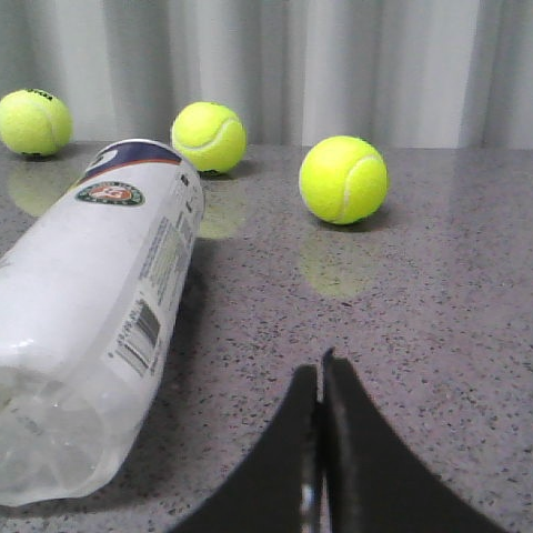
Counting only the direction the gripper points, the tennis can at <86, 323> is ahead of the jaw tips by 59mm.
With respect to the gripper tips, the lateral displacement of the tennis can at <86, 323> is 77mm left.
